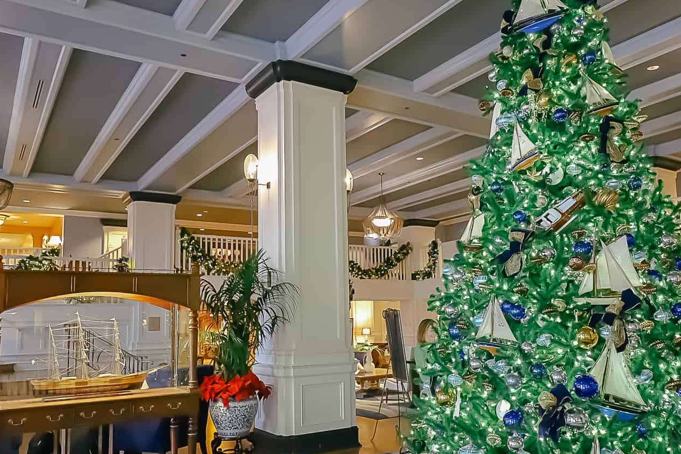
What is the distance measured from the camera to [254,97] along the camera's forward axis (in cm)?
612

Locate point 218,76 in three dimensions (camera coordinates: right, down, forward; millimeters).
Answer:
(-1224, -1528, 6018)

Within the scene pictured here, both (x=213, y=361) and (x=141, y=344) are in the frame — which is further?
(x=141, y=344)

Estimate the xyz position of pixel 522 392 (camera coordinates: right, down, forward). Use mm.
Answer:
(757, 689, 2353)

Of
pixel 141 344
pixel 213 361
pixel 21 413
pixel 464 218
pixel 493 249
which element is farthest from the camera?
pixel 464 218

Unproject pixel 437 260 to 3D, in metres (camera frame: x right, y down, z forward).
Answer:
(2.28, 0.78, 13.45)

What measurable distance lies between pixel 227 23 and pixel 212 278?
21.2ft

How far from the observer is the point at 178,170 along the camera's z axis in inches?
383

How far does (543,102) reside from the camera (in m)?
2.56

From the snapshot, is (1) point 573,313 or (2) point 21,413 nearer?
(1) point 573,313

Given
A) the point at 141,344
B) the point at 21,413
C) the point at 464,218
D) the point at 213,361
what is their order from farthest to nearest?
the point at 464,218
the point at 141,344
the point at 213,361
the point at 21,413

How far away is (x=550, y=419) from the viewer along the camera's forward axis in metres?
2.20

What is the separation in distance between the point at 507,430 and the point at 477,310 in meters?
0.52

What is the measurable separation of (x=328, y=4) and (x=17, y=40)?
10.3 ft

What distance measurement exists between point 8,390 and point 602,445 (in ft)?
29.7

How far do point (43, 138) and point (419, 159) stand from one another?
573 cm

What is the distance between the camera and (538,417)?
2.29 metres

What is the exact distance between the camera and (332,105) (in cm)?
590

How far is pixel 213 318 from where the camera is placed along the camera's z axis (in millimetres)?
5152

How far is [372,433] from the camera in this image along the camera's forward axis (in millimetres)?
6102

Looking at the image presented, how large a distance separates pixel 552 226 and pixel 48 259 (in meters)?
10.9

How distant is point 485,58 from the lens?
224 inches

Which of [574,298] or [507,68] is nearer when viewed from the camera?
[574,298]
